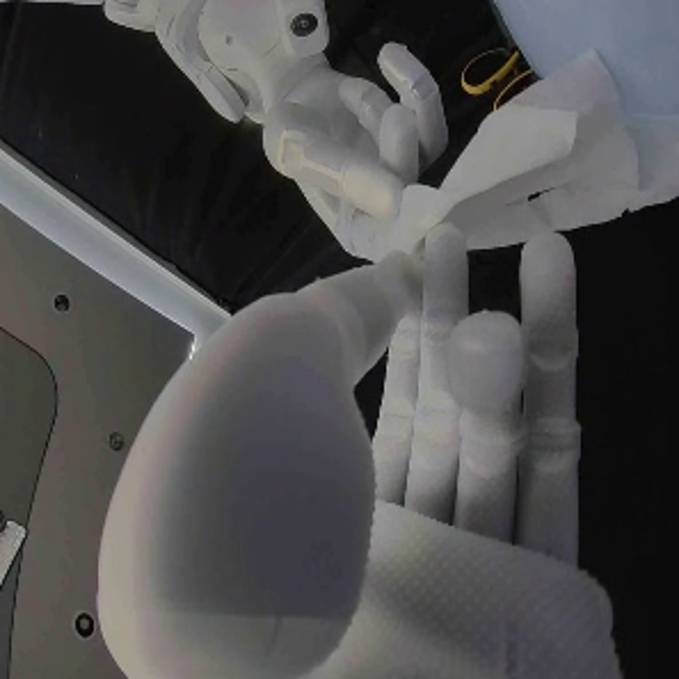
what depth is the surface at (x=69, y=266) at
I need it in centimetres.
~112.8 cm
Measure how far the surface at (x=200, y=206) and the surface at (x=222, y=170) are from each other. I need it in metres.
~0.235 m
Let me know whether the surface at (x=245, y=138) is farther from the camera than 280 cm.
no
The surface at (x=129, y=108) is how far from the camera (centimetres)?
~95.8 cm
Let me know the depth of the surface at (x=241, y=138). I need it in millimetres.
~1136 mm
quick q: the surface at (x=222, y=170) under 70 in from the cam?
yes
